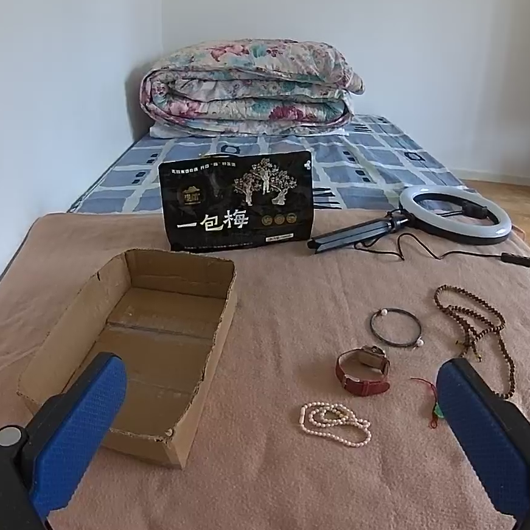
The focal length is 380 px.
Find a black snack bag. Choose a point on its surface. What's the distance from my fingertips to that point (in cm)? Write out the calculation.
Where the fingertips would meet: at (277, 347), depth ≈ 13.1 cm
Black snack bag: at (216, 201), depth ≈ 56.5 cm
Ahead = object depth − fingertip depth = 56.5 − 13.1 = 43.4 cm
Right of the fingertips ≈ -9.2 cm
Down from the fingertips ≈ -11.0 cm
Straight-line distance = √(ahead² + right² + down²) = √(43.4² + (-9.2)² + (-11.0)²) = 45.7 cm
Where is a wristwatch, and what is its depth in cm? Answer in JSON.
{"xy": [372, 357], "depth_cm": 39.7}
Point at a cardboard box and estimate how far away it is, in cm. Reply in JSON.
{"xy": [159, 310], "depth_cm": 46.2}
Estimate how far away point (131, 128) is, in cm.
116.9
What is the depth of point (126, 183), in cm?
87.8
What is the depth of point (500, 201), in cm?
165.7
